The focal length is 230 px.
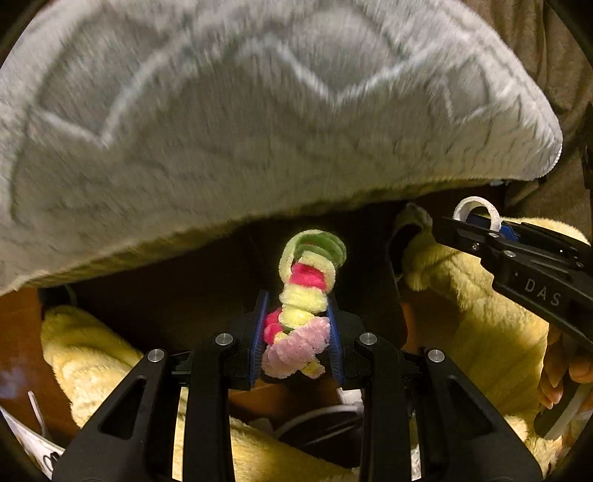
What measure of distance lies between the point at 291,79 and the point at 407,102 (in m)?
0.07

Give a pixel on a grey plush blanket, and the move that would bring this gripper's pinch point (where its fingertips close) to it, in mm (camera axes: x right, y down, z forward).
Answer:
[259,129], offset (-16, -81, -42)

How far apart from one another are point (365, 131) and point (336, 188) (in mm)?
52

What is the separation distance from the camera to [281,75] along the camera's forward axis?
69 mm

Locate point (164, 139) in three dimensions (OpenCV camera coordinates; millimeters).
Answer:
(-53, -40, 73)

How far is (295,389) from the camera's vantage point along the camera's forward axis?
39.5 cm

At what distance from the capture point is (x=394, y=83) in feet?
0.27

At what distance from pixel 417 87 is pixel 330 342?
0.13 metres

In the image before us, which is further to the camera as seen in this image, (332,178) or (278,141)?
(332,178)

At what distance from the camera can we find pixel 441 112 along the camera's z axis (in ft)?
0.34

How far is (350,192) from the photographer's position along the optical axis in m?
0.17

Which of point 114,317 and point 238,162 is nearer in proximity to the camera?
point 238,162

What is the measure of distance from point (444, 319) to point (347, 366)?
0.58 m

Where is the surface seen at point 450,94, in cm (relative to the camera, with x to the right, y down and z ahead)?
(9.2, -8.7, 9.3)

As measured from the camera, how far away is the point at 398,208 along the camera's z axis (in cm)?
57.6

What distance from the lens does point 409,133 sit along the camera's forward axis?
0.12 m

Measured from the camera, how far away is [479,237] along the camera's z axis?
0.10 metres

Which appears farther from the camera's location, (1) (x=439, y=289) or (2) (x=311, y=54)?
(1) (x=439, y=289)
